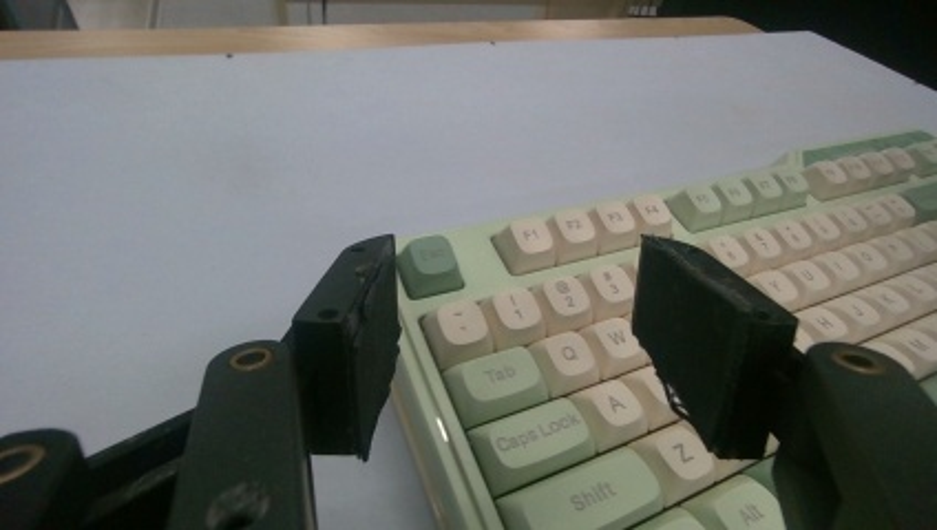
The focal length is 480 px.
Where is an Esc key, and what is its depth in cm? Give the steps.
Location: (429, 266)
Opposite edges: (419, 240), (437, 294)
Size in the image = √((437 - 419)² + (294 - 240)²) = 57 px
Real size ≈ 1.9 cm
Distance = focal length · real size / size in the image = 480 · 1.9 / 57 = 16.0 cm
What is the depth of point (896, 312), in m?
0.180
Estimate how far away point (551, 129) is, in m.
0.306
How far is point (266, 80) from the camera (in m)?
0.302
